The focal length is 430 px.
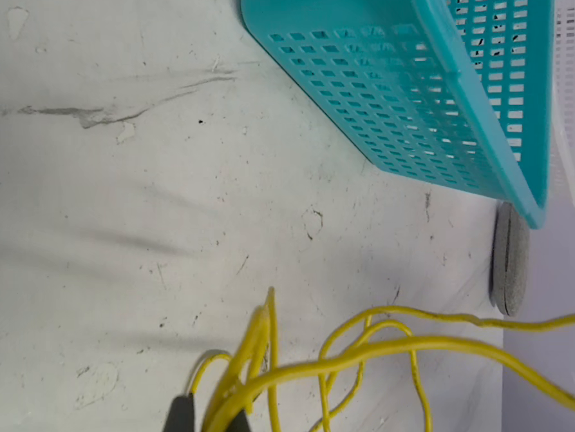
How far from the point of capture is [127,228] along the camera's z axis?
17.2 cm

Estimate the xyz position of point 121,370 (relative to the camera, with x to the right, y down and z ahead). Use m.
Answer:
(-0.068, 0.058, 0.172)

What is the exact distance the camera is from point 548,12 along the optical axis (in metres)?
0.36

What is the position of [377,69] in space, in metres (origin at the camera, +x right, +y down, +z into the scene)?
(0.040, -0.065, 0.212)

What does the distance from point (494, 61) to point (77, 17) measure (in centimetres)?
32.5

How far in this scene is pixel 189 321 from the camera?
0.20 m

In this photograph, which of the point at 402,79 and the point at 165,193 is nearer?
the point at 165,193

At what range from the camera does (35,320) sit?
142 mm

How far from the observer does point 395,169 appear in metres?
0.34

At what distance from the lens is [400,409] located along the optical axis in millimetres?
408

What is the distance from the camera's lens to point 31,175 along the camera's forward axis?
0.14 metres

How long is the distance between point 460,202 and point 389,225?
201mm

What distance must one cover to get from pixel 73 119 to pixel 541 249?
80.0 cm

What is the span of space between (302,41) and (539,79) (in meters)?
0.22

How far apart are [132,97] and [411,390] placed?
14.23 inches

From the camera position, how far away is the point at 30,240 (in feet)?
0.46

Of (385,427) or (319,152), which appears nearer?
(319,152)

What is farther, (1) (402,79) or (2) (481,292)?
(2) (481,292)

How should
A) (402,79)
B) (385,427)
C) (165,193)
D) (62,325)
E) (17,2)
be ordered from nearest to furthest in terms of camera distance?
(17,2)
(62,325)
(165,193)
(402,79)
(385,427)

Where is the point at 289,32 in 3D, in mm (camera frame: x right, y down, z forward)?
(0, -84, 210)

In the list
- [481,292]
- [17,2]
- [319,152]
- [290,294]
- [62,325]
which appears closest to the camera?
[17,2]

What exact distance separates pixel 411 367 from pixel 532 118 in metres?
0.22

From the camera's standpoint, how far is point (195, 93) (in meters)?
0.20
